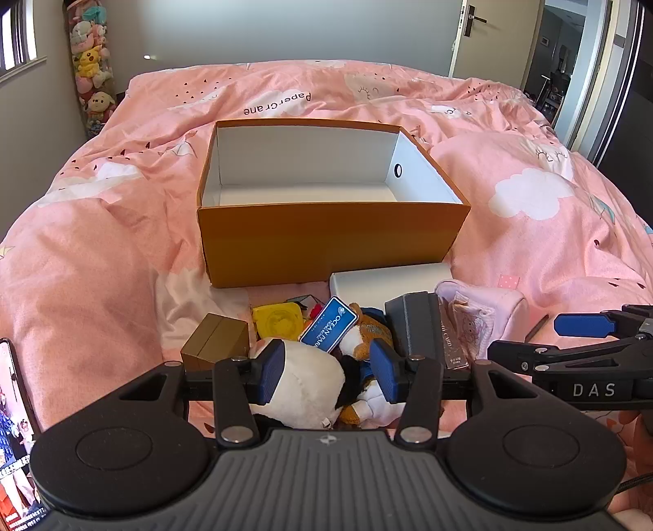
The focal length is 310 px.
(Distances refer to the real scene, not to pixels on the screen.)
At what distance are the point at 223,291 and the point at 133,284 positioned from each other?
107 millimetres

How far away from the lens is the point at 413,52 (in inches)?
65.10

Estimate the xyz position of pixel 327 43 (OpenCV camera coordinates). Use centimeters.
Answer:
(0.1, -149.1, 157.6)

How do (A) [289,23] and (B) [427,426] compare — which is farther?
(A) [289,23]

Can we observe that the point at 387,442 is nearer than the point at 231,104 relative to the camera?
Yes

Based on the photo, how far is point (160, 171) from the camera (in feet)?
1.531

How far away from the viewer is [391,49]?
163.4 centimetres

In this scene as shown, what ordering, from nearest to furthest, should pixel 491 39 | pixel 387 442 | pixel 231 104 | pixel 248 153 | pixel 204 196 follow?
pixel 387 442 → pixel 204 196 → pixel 248 153 → pixel 231 104 → pixel 491 39

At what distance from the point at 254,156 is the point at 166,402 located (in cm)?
44.6

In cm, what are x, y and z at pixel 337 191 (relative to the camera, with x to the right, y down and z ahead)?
(1.7, -13.8, 50.4)

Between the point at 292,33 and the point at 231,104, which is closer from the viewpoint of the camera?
the point at 231,104

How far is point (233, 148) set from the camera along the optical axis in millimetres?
426

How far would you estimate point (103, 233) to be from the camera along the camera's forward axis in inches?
10.34

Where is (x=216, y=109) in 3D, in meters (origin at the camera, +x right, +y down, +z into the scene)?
(-0.279, -0.410, 0.649)

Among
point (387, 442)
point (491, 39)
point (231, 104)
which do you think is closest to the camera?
point (387, 442)

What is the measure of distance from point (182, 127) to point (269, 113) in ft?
0.707

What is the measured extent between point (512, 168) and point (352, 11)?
5.911 feet

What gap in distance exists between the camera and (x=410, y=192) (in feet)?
1.522

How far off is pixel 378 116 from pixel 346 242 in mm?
527

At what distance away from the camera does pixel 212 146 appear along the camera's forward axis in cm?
35.9

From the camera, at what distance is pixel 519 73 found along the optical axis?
5.640 ft

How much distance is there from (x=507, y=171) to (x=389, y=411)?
432mm

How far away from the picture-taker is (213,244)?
11.51 inches
